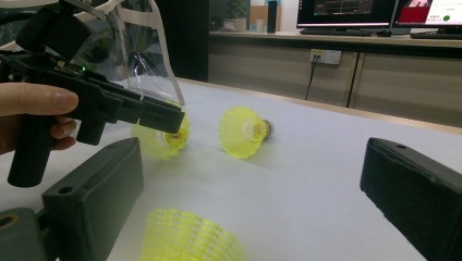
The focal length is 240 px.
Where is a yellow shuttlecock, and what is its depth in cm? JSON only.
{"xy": [244, 129], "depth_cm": 32.2}
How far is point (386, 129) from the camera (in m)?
0.37
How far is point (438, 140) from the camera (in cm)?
33.4
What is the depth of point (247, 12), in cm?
210.0
